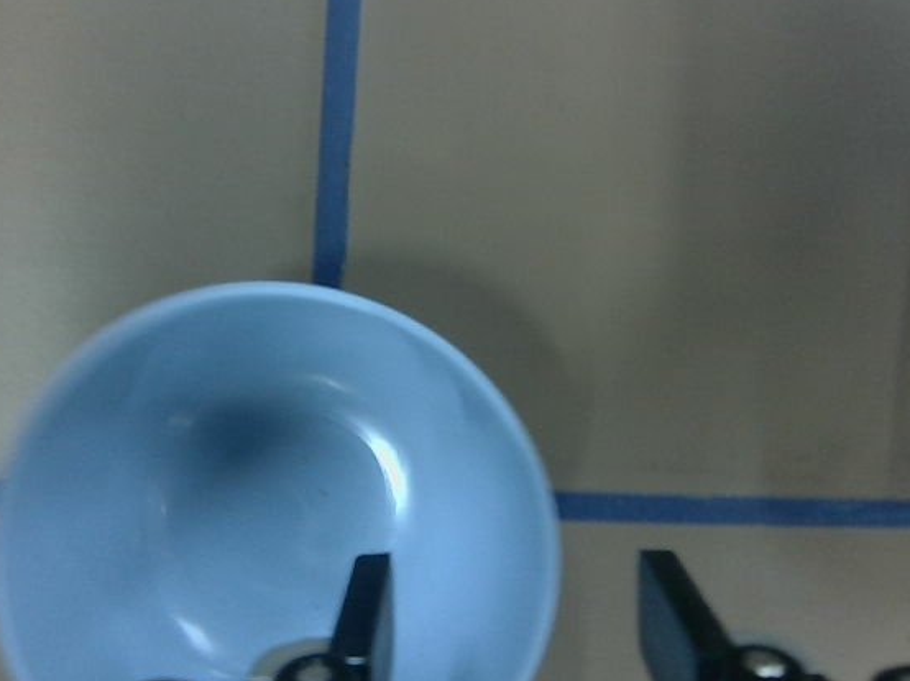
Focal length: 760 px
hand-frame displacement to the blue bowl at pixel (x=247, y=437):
0.077 metres left; 0.013 metres up; 0.079 metres forward
